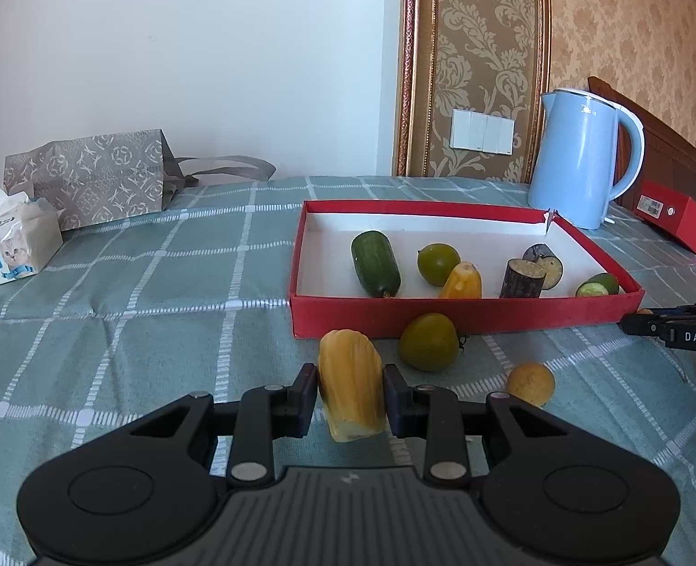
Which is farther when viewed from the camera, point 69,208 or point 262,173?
point 262,173

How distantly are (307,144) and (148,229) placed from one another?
1.443ft

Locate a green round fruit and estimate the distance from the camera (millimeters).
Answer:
(429, 342), 188 millimeters

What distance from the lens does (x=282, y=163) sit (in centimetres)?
71.2

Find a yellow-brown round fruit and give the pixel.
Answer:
(531, 383)

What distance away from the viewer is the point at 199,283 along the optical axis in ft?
0.895

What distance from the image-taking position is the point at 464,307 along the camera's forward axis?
21.0 centimetres

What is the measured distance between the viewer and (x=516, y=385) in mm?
168

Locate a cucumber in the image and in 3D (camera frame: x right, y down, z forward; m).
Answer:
(376, 263), at (0.021, -0.015, 0.252)

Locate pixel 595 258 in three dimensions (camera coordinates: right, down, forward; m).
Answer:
(0.273, -0.029, 0.302)

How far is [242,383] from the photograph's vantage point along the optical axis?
0.183 m

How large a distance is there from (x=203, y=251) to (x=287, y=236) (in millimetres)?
92

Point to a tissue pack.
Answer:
[20, 240]

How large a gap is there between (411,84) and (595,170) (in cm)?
38.8

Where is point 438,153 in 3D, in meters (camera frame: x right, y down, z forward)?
(0.199, -0.286, 0.690)

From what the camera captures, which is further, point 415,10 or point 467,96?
point 467,96

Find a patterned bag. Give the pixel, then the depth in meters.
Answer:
[88, 184], 0.358 meters

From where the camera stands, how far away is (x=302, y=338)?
221mm

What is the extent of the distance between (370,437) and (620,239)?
0.565 meters

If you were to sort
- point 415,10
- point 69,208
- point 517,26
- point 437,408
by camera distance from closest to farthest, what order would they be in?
point 437,408 → point 69,208 → point 415,10 → point 517,26

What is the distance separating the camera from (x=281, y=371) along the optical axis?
19.5 cm

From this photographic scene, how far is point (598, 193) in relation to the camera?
449 mm

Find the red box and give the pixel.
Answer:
[467,313]
